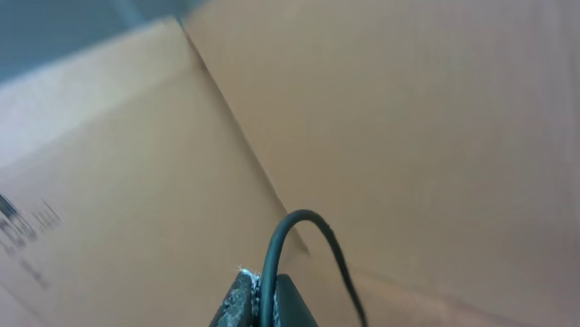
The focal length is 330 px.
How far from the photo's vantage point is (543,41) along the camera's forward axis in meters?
0.352

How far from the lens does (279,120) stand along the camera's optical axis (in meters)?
0.739

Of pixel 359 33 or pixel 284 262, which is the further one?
pixel 284 262

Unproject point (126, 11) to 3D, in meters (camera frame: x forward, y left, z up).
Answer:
(0.943, 0.477, 0.443)

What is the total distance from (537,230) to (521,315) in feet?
0.709

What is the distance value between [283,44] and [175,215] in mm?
537

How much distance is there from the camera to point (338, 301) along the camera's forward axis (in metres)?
0.860

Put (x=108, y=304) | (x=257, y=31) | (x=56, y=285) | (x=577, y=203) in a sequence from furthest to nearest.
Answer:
(x=108, y=304) > (x=56, y=285) > (x=257, y=31) > (x=577, y=203)

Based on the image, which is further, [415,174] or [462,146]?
[415,174]

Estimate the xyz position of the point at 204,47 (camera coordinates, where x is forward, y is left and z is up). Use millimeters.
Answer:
(772, 202, 272)

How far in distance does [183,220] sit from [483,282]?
2.288 feet

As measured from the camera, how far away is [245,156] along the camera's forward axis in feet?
3.343

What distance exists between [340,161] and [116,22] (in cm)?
76.3

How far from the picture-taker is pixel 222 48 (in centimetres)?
72.8

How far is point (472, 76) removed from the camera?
41.5 cm

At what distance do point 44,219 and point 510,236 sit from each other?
895 mm

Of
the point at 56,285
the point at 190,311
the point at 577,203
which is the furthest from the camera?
the point at 190,311

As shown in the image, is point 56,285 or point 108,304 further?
point 108,304

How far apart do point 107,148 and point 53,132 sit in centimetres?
11.4

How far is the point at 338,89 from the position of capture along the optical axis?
0.573 metres

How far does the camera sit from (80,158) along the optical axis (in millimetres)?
746

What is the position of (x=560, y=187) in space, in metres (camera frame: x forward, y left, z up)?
(0.431, -0.337, -0.030)

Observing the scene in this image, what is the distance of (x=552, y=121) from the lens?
39.2cm
